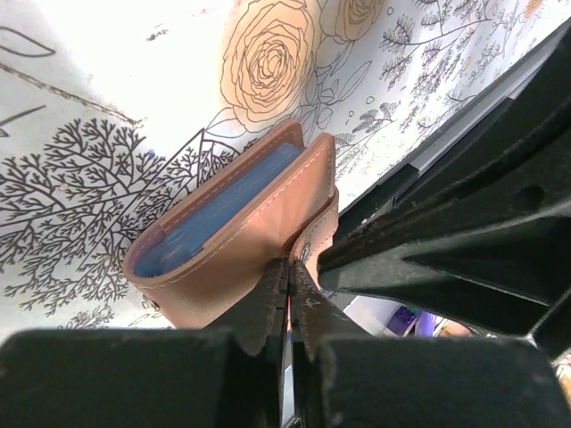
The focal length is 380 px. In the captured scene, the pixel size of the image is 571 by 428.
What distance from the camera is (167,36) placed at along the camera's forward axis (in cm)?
8.3

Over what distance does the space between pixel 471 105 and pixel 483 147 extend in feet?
0.674

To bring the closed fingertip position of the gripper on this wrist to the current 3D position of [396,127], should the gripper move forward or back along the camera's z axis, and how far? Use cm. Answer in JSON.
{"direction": "forward", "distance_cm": 5.8}

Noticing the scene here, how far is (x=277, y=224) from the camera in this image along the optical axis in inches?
5.09

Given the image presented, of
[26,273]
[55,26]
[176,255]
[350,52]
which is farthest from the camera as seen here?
[350,52]

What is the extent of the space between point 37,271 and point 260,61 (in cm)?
7.9

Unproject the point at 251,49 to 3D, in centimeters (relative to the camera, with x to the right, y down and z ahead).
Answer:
(-0.9, -4.4, 10.3)

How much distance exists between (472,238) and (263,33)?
0.088 m

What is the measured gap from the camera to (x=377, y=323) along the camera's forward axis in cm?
58.1

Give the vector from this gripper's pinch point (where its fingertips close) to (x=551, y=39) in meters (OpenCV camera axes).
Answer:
(0.260, -0.191, 0.219)

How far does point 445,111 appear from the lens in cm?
25.6

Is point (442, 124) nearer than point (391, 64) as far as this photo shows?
No

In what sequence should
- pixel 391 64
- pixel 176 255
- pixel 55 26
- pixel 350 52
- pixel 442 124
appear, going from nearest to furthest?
pixel 55 26 < pixel 176 255 < pixel 350 52 < pixel 391 64 < pixel 442 124

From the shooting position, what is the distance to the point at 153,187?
10.4 centimetres

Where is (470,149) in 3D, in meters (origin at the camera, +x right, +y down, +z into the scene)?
(0.062, -0.021, 0.126)

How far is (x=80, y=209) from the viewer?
0.092 meters

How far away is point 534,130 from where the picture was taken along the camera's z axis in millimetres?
107

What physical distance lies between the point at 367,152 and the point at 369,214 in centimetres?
6.8

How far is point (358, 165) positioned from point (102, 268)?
133 millimetres

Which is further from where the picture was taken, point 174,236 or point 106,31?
point 174,236

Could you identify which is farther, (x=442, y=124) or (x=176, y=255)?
(x=442, y=124)

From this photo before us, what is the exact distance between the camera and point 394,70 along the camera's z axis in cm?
16.9

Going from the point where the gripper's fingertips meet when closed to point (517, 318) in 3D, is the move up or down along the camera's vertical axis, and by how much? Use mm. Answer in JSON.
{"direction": "down", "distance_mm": 18}

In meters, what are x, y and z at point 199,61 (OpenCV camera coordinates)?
(-0.021, -0.037, 0.093)

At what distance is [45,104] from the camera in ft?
0.241

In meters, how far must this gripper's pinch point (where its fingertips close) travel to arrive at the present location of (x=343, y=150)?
0.062

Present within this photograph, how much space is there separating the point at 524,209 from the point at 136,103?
0.102 metres
